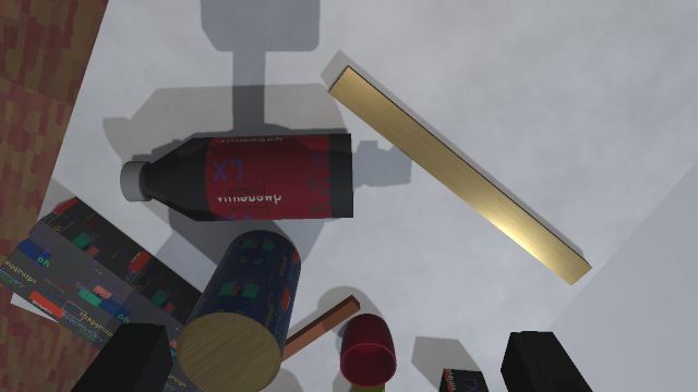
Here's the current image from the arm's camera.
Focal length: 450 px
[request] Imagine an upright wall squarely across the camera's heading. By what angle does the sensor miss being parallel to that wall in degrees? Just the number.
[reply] 68
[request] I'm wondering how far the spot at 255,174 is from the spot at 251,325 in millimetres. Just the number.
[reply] 96
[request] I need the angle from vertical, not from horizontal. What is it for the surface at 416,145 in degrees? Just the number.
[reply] 90
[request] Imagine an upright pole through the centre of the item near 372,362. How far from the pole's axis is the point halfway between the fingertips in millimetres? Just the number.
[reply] 204
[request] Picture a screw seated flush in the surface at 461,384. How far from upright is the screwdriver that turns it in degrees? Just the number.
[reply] 90
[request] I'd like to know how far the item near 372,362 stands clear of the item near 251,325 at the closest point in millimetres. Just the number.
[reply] 61
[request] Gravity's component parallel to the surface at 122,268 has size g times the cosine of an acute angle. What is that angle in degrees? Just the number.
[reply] 0
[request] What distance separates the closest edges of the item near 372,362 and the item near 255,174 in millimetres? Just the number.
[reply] 111
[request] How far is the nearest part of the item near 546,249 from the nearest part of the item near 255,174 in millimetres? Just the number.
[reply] 13
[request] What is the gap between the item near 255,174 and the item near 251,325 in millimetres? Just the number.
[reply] 24
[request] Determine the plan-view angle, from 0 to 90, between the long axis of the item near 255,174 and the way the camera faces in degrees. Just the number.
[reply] 87
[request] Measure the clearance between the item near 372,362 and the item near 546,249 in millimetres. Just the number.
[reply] 131
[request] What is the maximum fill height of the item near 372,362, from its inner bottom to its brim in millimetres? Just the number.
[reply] 39
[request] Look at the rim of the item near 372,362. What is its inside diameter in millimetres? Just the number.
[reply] 45
